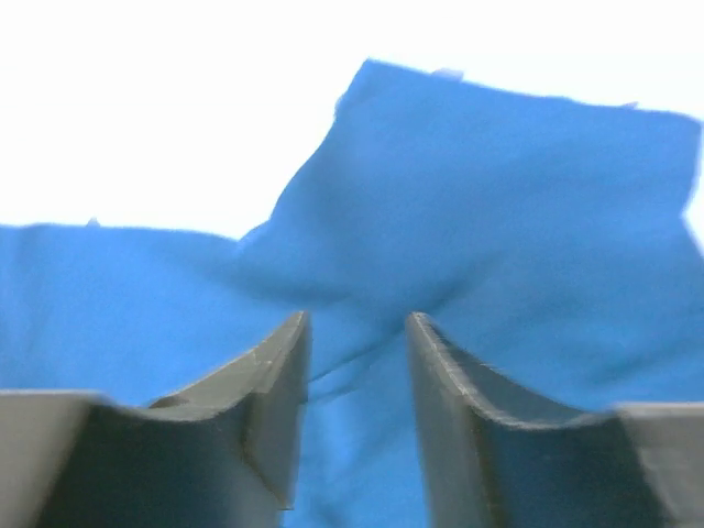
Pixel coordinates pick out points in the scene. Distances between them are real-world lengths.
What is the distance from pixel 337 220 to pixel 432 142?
6.0 cm

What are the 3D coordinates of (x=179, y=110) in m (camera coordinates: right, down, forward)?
(-0.099, -0.088, 0.236)

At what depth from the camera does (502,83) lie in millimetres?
192

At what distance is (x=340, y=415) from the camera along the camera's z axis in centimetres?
23.9

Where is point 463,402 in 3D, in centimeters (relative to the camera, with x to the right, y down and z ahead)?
(1.8, 2.3, 7.5)

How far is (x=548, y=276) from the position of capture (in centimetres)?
20.1

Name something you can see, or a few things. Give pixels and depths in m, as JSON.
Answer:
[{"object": "navy shirt", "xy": [495, 198], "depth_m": 0.201}]

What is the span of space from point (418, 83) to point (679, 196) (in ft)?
0.405

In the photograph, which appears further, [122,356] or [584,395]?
[122,356]

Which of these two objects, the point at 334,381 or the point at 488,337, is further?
the point at 334,381

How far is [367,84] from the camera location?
0.207m

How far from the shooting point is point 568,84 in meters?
0.185

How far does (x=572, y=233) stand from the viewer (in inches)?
7.69

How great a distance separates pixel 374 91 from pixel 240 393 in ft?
0.559

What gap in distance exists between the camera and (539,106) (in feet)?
0.622

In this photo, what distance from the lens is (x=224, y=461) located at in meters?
0.057

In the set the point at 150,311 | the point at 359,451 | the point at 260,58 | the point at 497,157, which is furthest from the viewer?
the point at 150,311

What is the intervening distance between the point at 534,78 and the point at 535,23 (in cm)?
2.3
